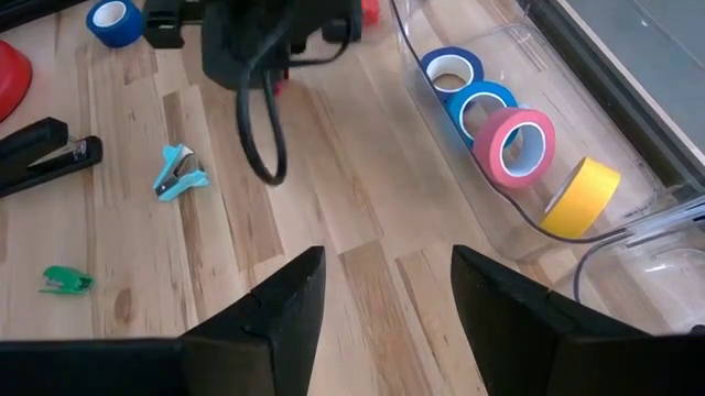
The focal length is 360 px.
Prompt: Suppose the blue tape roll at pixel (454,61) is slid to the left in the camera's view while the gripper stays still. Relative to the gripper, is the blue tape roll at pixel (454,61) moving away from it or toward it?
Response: toward it

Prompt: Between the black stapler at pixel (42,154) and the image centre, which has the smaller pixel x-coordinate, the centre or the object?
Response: the object

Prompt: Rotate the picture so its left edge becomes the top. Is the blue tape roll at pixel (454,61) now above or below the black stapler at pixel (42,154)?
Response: below

